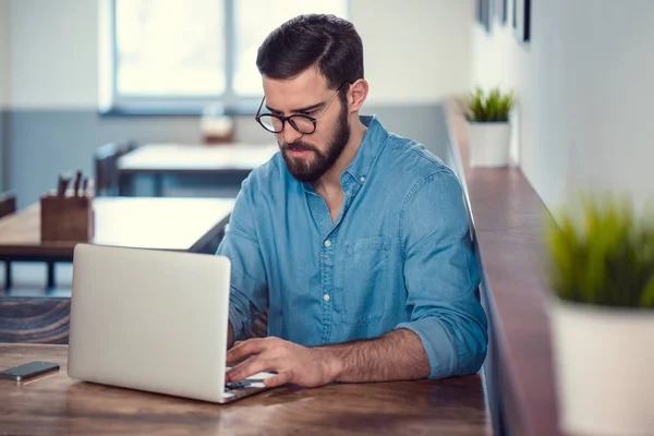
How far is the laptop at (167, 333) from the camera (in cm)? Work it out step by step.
Endpoints: (67, 372), (266, 373)
Real span ≈ 34.6 cm
Apparent span = sqrt((266 - 67)^2 + (373 - 372)^2) = 199 px
Focal length ≈ 1010 px
Depth = focal length * real span / apparent span = 1010 * 34.6 / 199 = 175.6 cm
